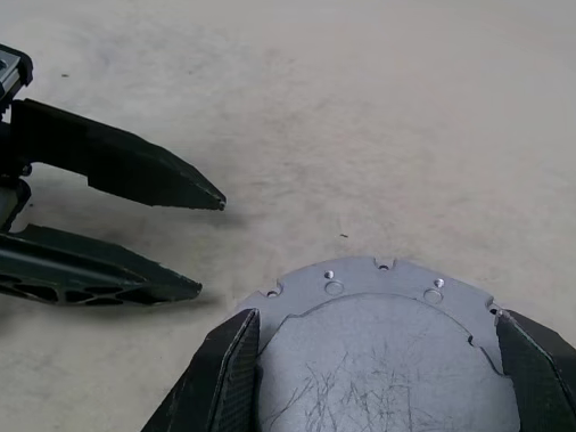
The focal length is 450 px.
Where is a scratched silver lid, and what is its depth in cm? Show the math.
Pixel: (388, 420)
Edge pixels: (257, 395), (513, 395)
Size in the image = 513 - 257 = 256 px
Physical size ≈ 5.4 cm
Depth = focal length × physical size / size in the image = 450 × 5.4 / 256 = 9.5 cm
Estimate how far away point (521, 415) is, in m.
0.089
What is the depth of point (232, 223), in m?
0.172
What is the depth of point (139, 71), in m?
0.255
